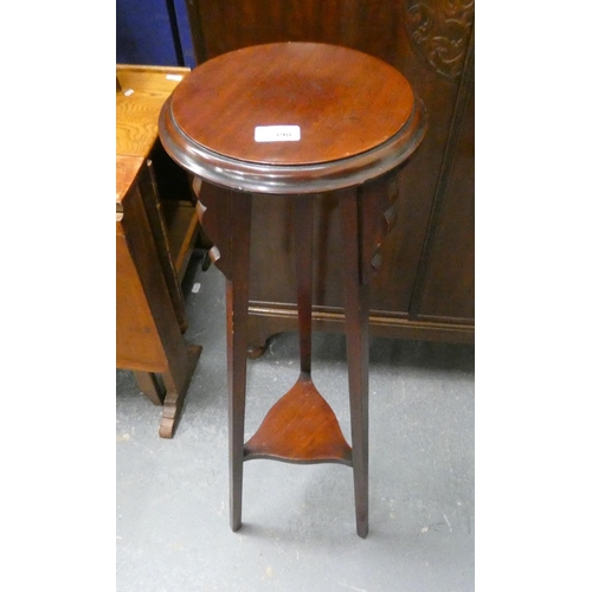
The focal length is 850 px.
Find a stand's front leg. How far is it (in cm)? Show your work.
Location: (356, 351)
Endpoints: (352, 190), (364, 538)
Apparent size = √((364 − 352)² + (538 − 190)²) = 348 px
Physical size ≈ 51.8 cm
Distance from the camera = focal length × physical size ÷ apparent size = 850 × 51.8 ÷ 348 = 126.5 cm
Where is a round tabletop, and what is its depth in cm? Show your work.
Location: (293, 118)
Endpoints: (160, 123), (423, 114)
Apparent size = √((423 − 160)² + (123 − 114)²) = 263 px
Physical size ≈ 34.2 cm
Distance from the camera = focal length × physical size ÷ apparent size = 850 × 34.2 ÷ 263 = 110.5 cm
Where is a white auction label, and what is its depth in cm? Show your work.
Location: (277, 133)
Endpoints: (255, 134), (298, 133)
Apparent size = √((298 − 255)² + (134 − 133)²) = 43 px
Physical size ≈ 5.6 cm
Distance from the camera = focal length × physical size ÷ apparent size = 850 × 5.6 ÷ 43 = 110.7 cm
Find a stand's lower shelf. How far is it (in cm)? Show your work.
Location: (300, 430)
Endpoints: (255, 433), (340, 428)
Apparent size = √((340 − 255)² + (433 − 428)²) = 85 px
Physical size ≈ 16.2 cm
Distance from the camera = focal length × physical size ÷ apparent size = 850 × 16.2 ÷ 85 = 162.0 cm
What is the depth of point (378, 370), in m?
2.024
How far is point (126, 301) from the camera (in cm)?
160.7
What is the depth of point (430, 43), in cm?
136.8
